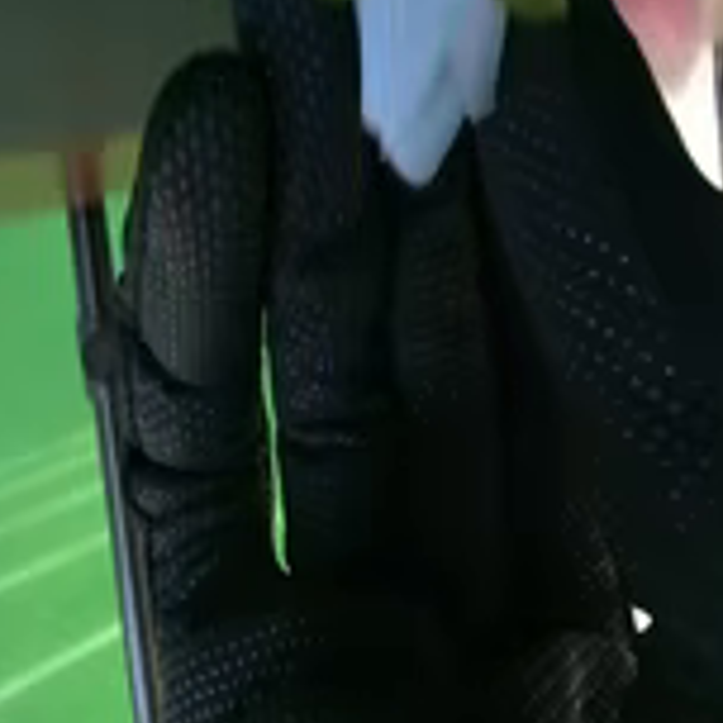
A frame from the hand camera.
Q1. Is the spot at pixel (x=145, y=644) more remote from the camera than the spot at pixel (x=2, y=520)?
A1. No

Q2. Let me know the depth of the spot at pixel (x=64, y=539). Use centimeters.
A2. 105.1 cm

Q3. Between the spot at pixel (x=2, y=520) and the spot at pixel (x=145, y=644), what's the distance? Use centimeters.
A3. 80.4 cm

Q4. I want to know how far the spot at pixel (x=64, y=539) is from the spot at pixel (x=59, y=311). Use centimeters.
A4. 23.6 cm

